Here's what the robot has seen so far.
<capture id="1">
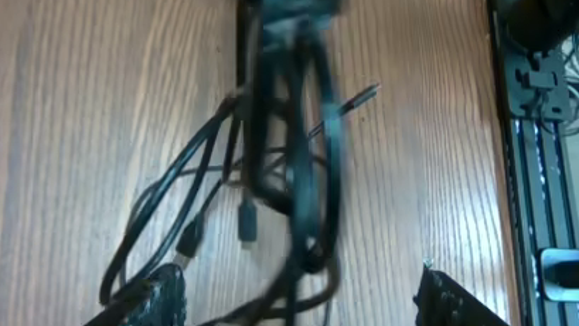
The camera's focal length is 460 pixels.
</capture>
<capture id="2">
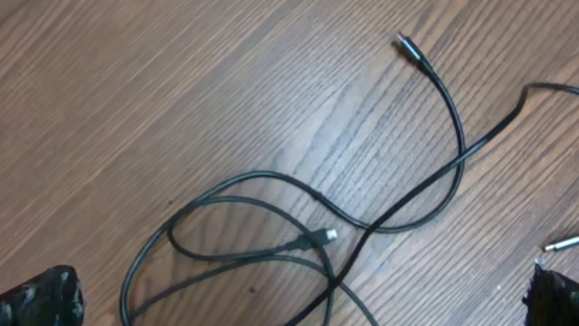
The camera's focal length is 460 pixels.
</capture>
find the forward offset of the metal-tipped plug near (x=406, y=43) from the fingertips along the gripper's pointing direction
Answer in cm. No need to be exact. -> Approximately 32 cm.
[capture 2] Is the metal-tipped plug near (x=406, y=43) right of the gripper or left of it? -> right
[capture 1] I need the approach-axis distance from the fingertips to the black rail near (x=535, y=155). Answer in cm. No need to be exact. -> That'd be 33 cm.
